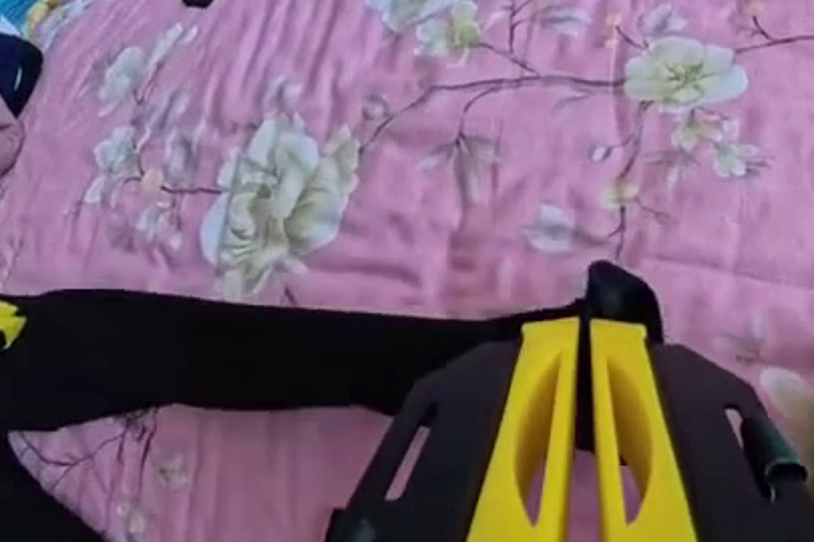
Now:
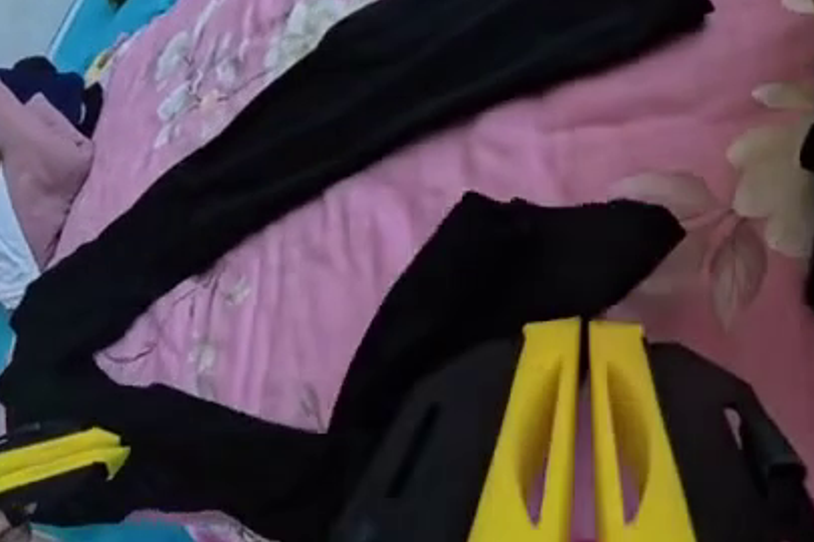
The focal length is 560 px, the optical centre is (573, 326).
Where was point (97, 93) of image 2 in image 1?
[36, 59]
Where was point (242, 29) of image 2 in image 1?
[201, 103]
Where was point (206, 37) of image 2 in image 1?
[162, 77]
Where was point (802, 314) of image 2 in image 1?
out of view
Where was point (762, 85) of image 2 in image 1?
out of view
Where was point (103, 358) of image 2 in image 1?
[18, 435]
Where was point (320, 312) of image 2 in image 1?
out of view
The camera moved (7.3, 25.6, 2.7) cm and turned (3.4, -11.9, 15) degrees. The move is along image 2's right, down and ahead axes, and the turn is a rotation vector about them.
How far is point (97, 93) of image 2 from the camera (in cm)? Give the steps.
In image 1: (36, 59)
Lens distortion: too large to triangulate
Depth by eye ~ 73.4 cm
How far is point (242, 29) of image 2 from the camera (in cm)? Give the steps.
In image 1: (201, 103)
Lens distortion: too large to triangulate
Depth by eye ~ 56.7 cm
